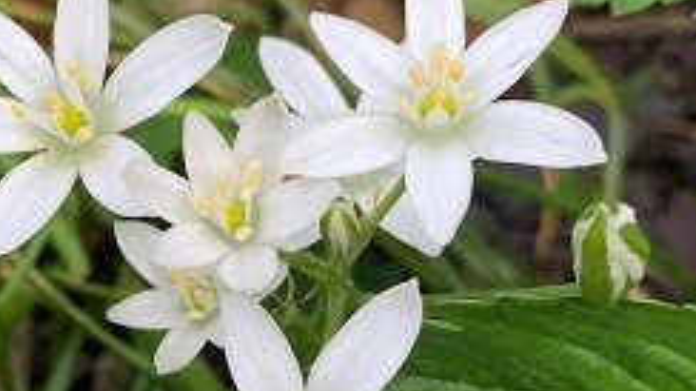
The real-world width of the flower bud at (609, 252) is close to 0.009 m.
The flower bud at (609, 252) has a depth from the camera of 0.272 m.
